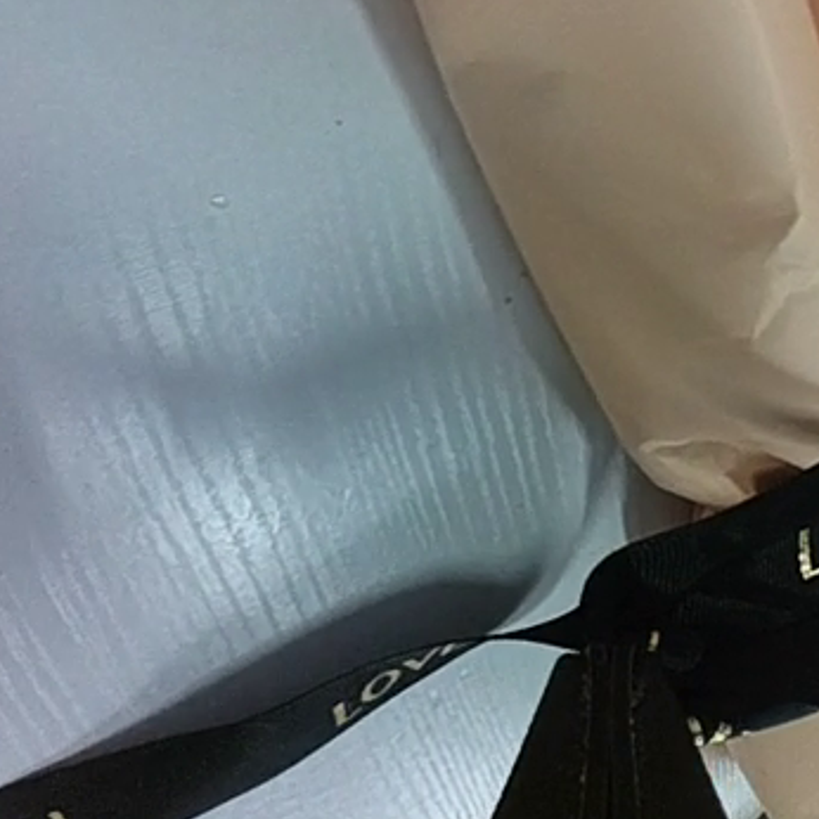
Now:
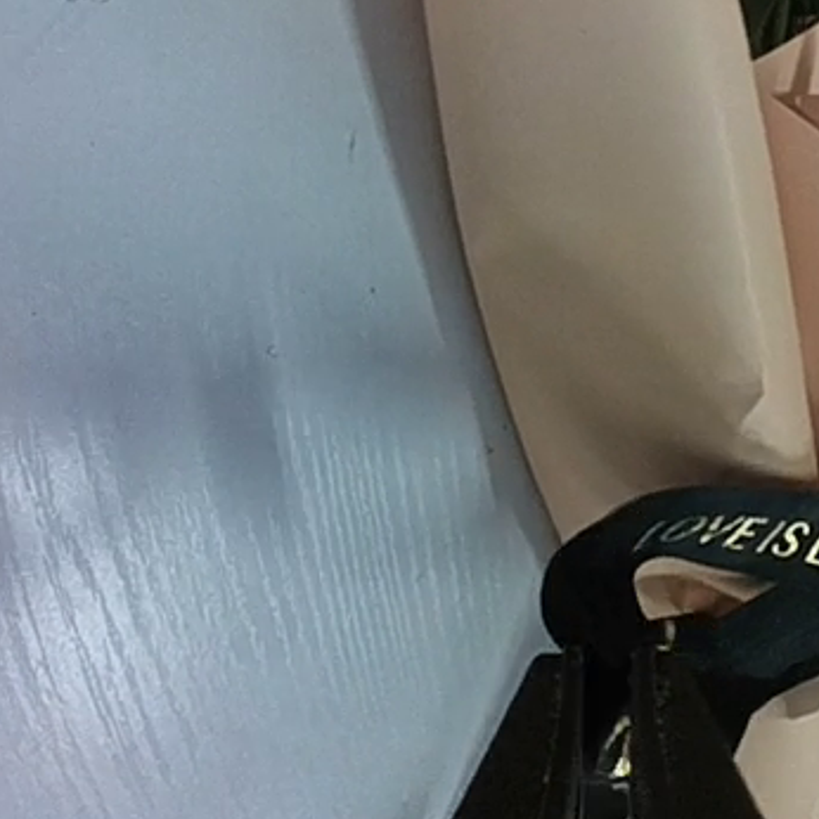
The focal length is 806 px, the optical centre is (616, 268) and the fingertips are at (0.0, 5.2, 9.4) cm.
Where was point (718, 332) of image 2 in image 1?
[735, 141]
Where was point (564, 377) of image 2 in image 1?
[571, 210]
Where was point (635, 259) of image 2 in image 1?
[622, 53]
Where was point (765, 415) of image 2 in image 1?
[806, 240]
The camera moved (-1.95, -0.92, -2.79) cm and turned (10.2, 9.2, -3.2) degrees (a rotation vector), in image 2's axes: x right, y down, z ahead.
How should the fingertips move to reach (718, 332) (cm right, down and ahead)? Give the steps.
In image 1: (735, 141)
Lens distortion: small
Corrected for the turn = (735, 141) rotated by (-10.2, -9.2, 3.2) degrees = (607, 289)
Disparity in x = 607 - 718 = -111 px
Pixels from centre = 607 - 616 = -9 px
Depth = (focal length · move right - pixels from centre · move ahead) / disparity = (806 · (-1.95) - (-9) · (-2.79)) / (-111) = (-1571.7 - 25.11) / (-111) = -1596.81 / (-111) = 14.4 cm
Right of the camera = (x - centre x) · depth / focal length = (718 - 616) · 14.4 / 806 = 1.8 cm
Down from the camera = (y - centre y) · depth / focal length = (332 - 268) · 14.4 / 806 = 1.1 cm
Offset = (right, down, depth) - fingertips = (1.8, 1.1, 14.4) - (0.0, 5.2, 9.4) = (1.8, -4.1, 5.0) cm
Would the fingertips close on that exact spot? no
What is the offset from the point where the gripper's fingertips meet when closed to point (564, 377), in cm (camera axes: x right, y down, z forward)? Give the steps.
In image 1: (571, 210)
Lens distortion: small
Corrected for the turn = (571, 210) rotated by (-10.2, -9.2, 3.2) degrees = (438, 348)
Disparity in x = 438 - 564 = -126 px
Pixels from centre = 438 - 616 = -178 px
Depth = (focal length · move right - pixels from centre · move ahead) / disparity = (806 · (-1.95) - (-178) · (-2.79)) / (-126) = (-1571.7 - 496.62) / (-126) = -2068.32 / (-126) = 16.4 cm
Right of the camera = (x - centre x) · depth / focal length = (564 - 616) · 16.4 / 806 = -1.1 cm
Down from the camera = (y - centre y) · depth / focal length = (377 - 268) · 16.4 / 806 = 2.2 cm
Offset = (right, down, depth) - fingertips = (-1.1, 2.2, 16.4) - (0.0, 5.2, 9.4) = (-1.1, -3.0, 7.0) cm
Would the fingertips close on that exact spot? no
